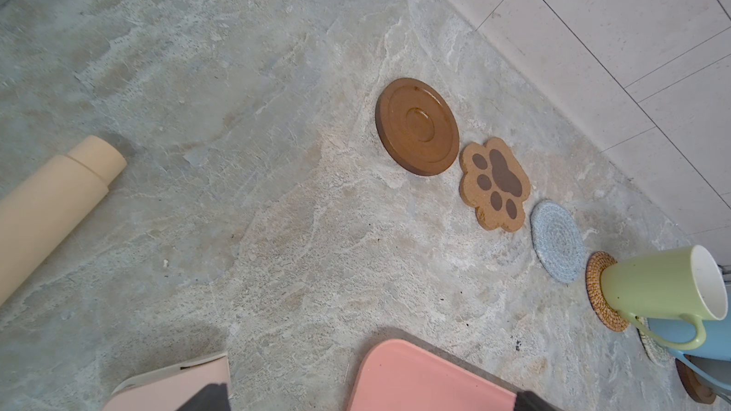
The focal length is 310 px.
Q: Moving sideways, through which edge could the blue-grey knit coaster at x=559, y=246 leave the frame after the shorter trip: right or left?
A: right
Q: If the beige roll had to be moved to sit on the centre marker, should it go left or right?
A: right
